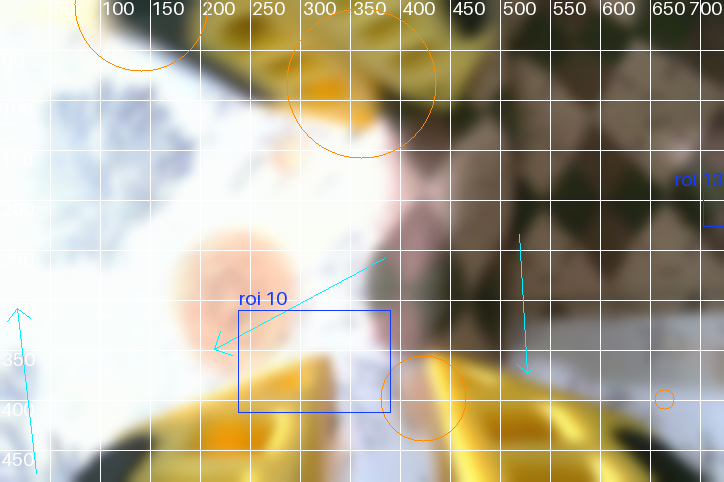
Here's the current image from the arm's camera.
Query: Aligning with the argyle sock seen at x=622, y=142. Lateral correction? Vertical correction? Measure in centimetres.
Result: Needs 6 cm to the right and 3 cm up to point at the argyle sock seen at x=622, y=142.
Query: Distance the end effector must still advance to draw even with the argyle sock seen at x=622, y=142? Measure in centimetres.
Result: 4 cm more.
